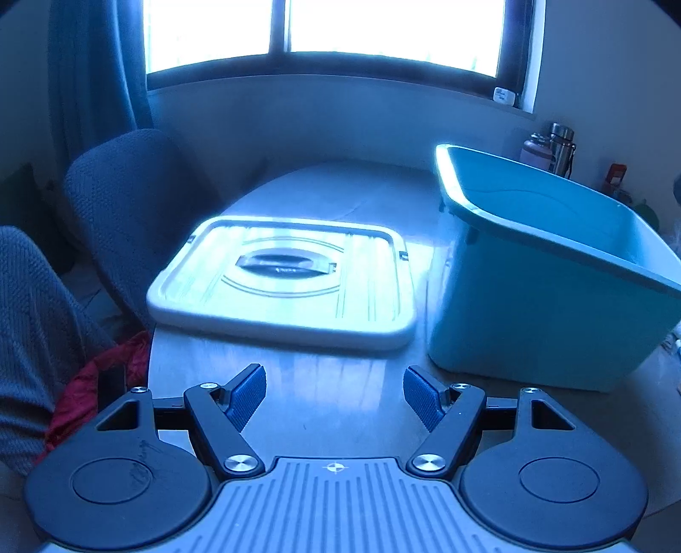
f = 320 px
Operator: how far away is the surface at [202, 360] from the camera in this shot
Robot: About 11.5 in
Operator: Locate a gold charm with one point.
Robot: Can't see any gold charm
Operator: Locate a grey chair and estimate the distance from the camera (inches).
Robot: [132, 204], 25.7 in
